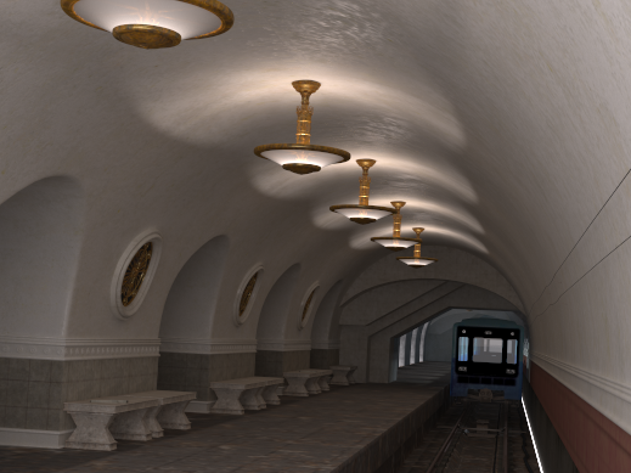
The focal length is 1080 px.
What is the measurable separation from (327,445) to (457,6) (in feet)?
27.3

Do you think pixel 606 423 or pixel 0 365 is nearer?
pixel 606 423

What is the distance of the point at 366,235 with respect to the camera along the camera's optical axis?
25.0 metres

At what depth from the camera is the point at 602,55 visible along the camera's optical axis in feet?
13.9

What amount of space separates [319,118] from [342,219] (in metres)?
8.69

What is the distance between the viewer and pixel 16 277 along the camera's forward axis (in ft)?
40.3

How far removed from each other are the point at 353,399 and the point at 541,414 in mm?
4089

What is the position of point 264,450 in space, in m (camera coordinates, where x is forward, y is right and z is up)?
(12.79, -0.60, -2.54)

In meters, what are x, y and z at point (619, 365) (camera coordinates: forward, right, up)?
(6.43, 1.84, -0.78)

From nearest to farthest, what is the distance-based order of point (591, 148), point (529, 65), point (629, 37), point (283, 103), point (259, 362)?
point (629, 37)
point (591, 148)
point (529, 65)
point (283, 103)
point (259, 362)

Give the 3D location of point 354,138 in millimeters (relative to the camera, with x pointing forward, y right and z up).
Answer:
(14268, 517, 1299)

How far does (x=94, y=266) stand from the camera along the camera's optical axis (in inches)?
495

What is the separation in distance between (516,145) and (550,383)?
861cm

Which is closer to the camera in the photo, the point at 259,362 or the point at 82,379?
the point at 82,379

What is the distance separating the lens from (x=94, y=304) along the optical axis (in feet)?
42.2

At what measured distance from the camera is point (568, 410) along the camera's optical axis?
1161 centimetres

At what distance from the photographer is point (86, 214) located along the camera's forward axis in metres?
11.8

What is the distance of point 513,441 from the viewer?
86.3 feet

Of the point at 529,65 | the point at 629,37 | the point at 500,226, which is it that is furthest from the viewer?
the point at 500,226

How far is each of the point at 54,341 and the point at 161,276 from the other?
2.95 metres

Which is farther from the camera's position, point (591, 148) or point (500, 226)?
point (500, 226)

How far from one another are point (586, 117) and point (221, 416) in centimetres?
1294

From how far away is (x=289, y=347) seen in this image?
24.6m
